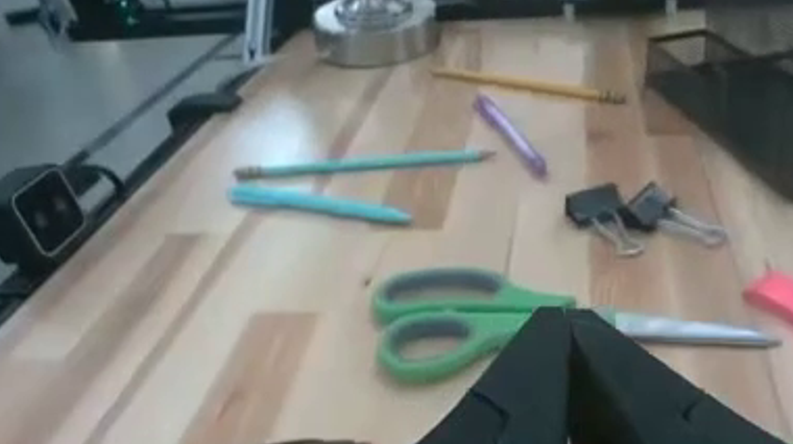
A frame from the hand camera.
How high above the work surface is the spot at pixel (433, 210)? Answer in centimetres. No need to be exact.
about 0 cm

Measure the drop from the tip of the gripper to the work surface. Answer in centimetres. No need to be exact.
about 16 cm

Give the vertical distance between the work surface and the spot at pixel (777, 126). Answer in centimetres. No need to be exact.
about 3 cm

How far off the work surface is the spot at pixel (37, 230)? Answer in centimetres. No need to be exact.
about 3 cm

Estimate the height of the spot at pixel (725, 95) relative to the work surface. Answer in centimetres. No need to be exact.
about 3 cm

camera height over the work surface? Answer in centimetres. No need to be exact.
about 23 cm

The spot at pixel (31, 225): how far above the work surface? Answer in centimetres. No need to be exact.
about 3 cm

